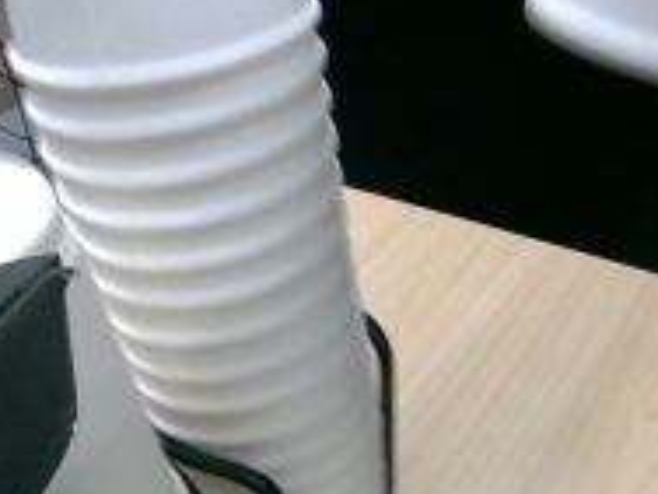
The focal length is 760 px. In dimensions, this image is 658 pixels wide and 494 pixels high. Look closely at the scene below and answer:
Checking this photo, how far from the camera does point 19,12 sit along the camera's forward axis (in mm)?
192

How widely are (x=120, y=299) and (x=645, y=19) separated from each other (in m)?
0.160

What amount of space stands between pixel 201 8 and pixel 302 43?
31 mm

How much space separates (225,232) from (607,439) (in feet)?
0.914

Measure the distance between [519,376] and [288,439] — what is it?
0.752ft

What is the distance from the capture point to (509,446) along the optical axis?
40.0cm

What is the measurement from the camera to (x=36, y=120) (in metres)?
0.208

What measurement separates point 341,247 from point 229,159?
0.056m

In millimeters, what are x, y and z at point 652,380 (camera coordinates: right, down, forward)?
(184, 76, 431)

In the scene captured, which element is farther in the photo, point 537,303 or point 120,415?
point 537,303

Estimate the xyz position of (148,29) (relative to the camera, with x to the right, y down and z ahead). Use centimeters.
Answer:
(-4.4, -5.2, 18.2)

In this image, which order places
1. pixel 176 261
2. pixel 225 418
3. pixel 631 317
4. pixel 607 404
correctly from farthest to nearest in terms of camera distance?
pixel 631 317 → pixel 607 404 → pixel 225 418 → pixel 176 261

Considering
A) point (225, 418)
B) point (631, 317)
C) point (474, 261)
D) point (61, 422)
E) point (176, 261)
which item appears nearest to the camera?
point (61, 422)

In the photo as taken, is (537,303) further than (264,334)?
Yes

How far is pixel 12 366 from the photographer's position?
0.081m

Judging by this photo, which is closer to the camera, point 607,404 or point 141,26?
point 141,26

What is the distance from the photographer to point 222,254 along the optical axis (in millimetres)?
213

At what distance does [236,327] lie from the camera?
22.4 centimetres

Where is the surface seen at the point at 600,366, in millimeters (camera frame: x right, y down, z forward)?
(158, 69, 443)

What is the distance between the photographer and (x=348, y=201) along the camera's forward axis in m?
0.619

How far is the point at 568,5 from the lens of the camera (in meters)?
0.164

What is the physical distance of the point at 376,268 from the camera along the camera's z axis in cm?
54.1
